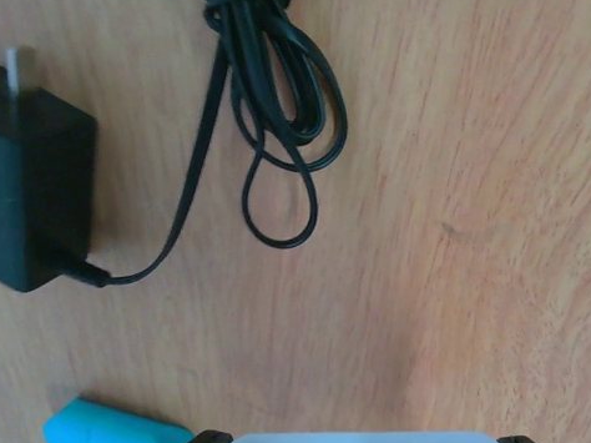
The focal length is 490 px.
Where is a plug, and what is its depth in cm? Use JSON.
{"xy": [30, 141], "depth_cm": 11.4}
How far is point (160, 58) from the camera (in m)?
0.12
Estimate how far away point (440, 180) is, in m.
0.11
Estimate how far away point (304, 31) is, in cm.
10.2
